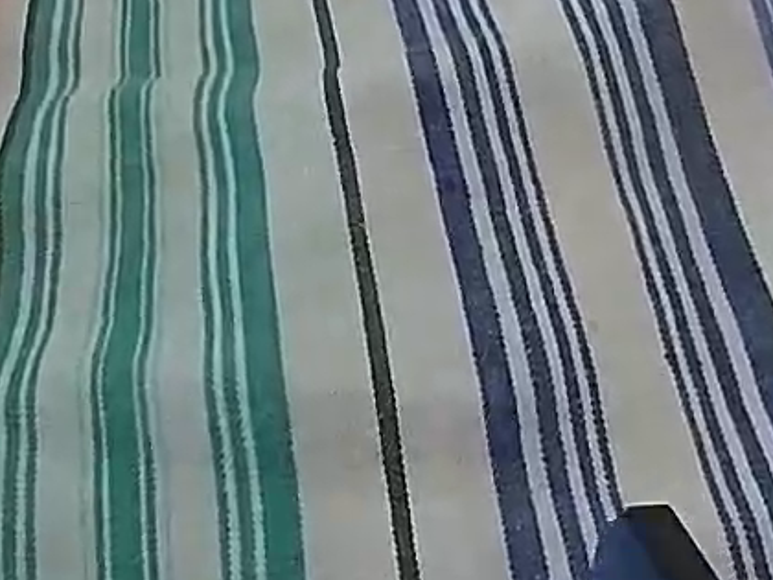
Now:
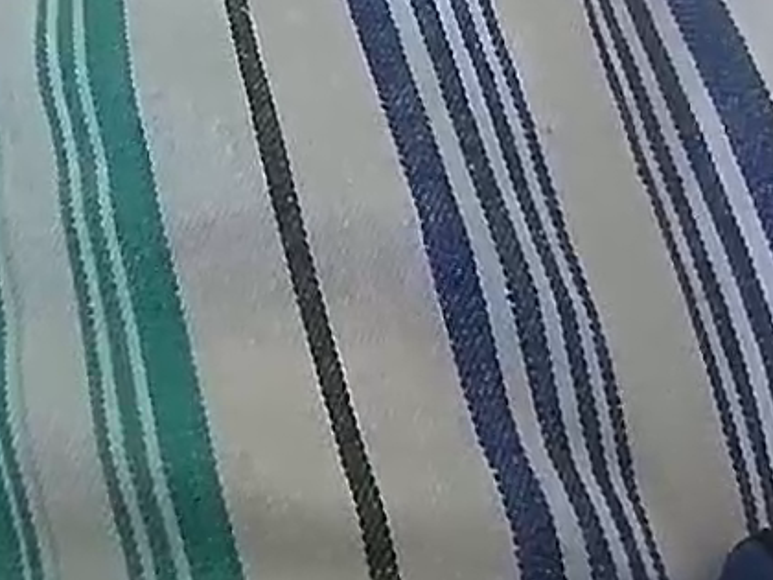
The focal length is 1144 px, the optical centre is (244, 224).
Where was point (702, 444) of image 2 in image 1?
out of view
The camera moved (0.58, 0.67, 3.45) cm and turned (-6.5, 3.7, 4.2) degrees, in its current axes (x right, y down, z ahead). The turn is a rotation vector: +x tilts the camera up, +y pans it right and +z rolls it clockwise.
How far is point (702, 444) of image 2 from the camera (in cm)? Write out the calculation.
In image 1: out of view, so can't triangulate
Depth by eye: about 9.3 cm
